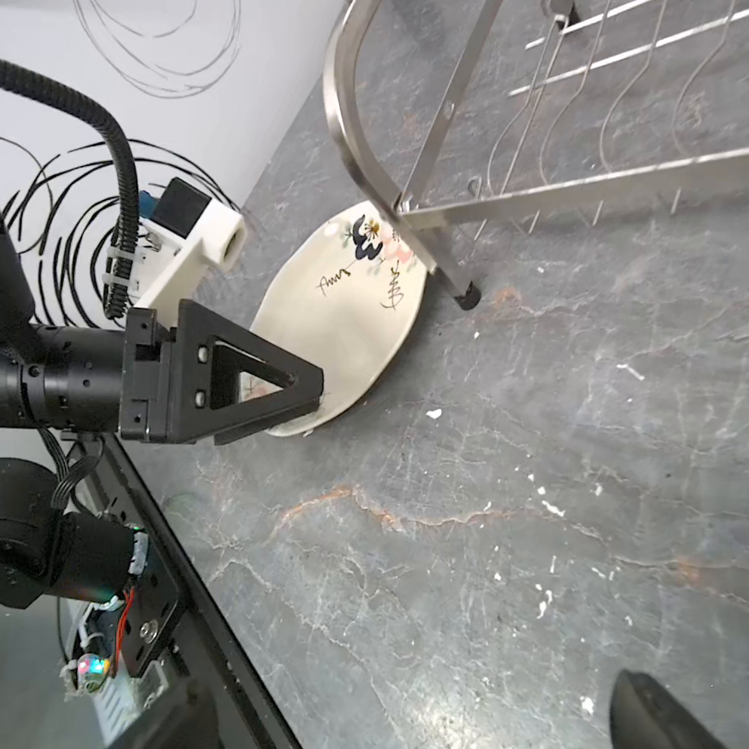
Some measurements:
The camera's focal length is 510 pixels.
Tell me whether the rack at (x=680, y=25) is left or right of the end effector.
Right
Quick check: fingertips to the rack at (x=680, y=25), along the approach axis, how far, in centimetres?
32.3 cm
